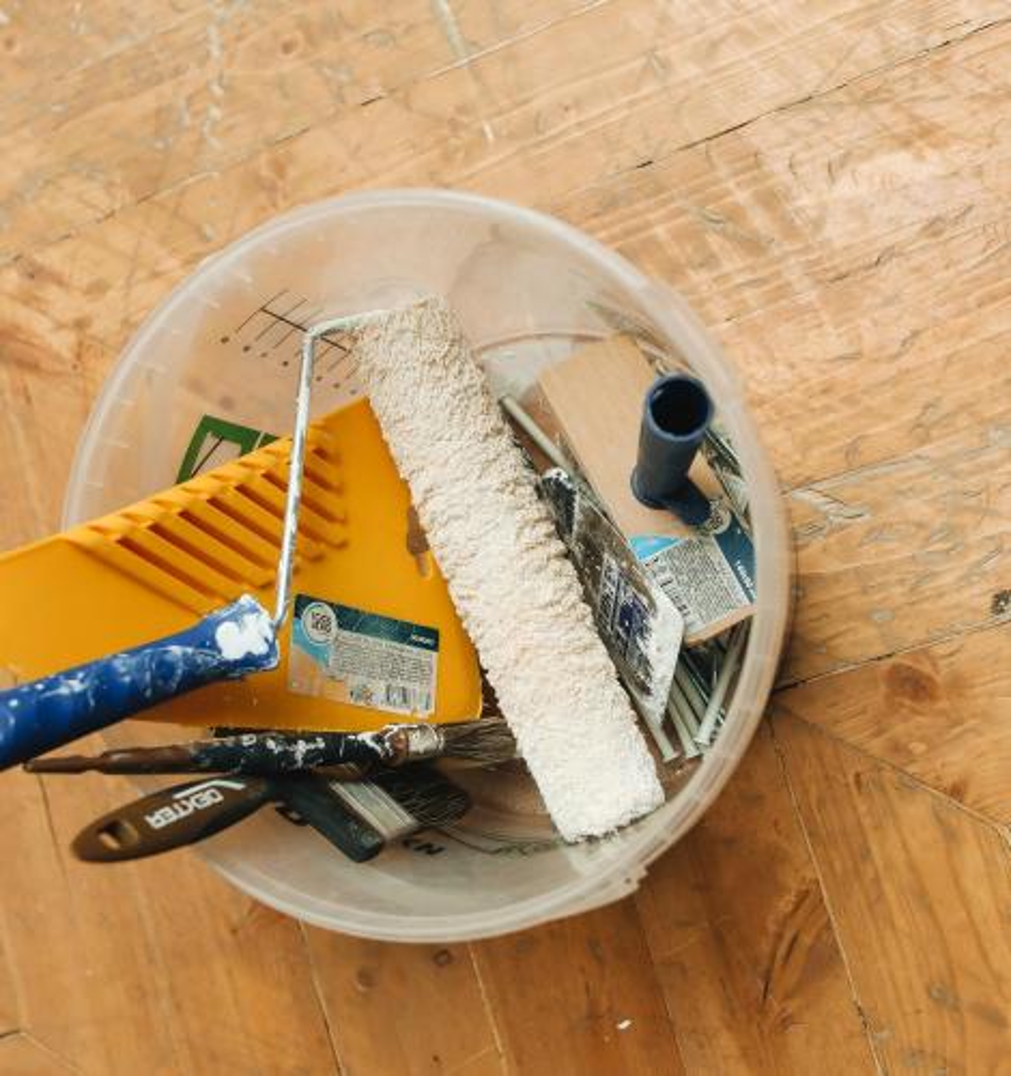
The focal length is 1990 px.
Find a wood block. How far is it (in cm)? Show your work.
Pixel: (609, 465)
Edge pixels: (571, 356), (732, 625)
Apparent span = sqrt((732 - 571)^2 + (625 - 356)^2) = 313 px
True span: about 13.9 cm
Depth = focal length * true span / apparent span = 1990 * 13.9 / 313 = 88.4 cm
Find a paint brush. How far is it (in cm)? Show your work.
Pixel: (306, 752)
Edge pixels: (26, 765), (513, 739)
Apparent span = sqrt((513 - 26)^2 + (765 - 739)^2) = 488 px
True span: about 20.6 cm
Depth = focal length * true span / apparent span = 1990 * 20.6 / 488 = 84.0 cm
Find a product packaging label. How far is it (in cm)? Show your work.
Pixel: (362, 657)
Edge pixels: (291, 635), (435, 683)
Apparent span = sqrt((435 - 291)^2 + (683 - 635)^2) = 152 px
True span: about 6.8 cm
Depth = focal length * true span / apparent span = 1990 * 6.8 / 152 = 89.0 cm
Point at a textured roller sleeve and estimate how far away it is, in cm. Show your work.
Pixel: (506, 571)
Edge pixels: (394, 313), (618, 825)
Apparent span = sqrt((618 - 394)^2 + (825 - 313)^2) = 559 px
True span: about 24.7 cm
Depth = focal length * true span / apparent span = 1990 * 24.7 / 559 = 87.9 cm
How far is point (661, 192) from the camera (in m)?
0.927
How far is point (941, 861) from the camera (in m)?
0.895
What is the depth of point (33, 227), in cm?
98.2
